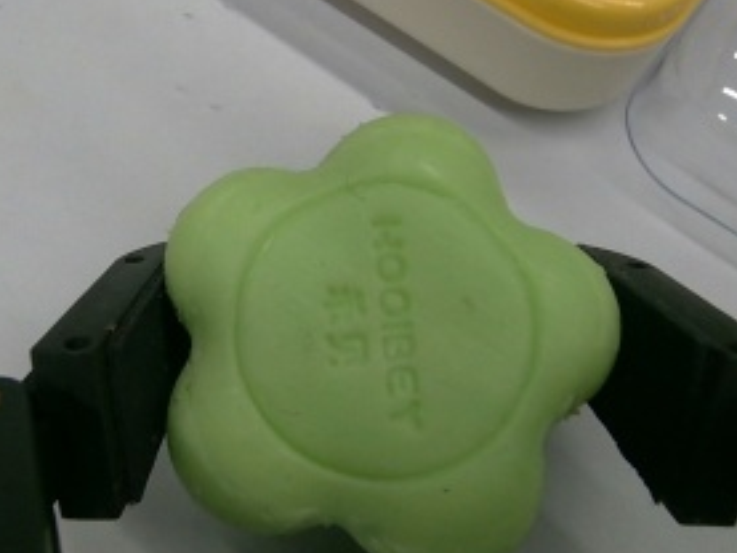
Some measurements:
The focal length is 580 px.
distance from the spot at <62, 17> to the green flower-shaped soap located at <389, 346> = 5.0 inches
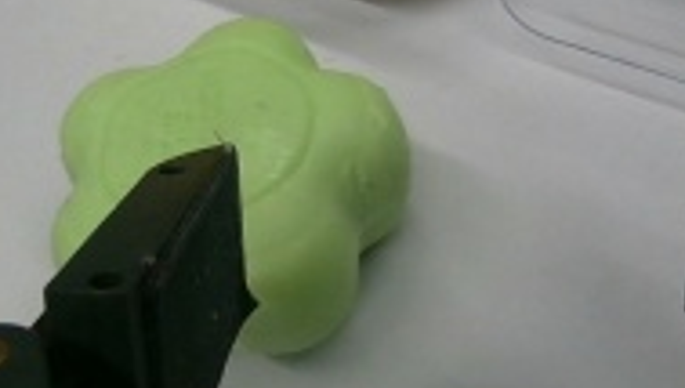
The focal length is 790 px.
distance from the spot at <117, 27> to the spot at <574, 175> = 4.9 inches
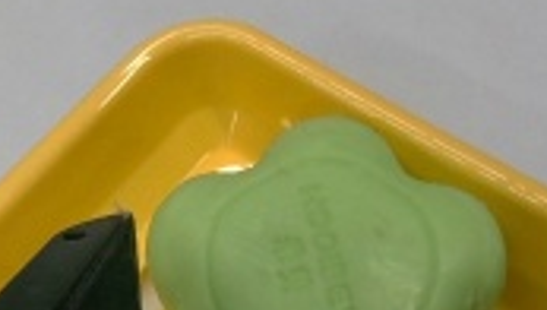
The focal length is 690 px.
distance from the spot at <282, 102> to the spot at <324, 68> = 0.5 inches
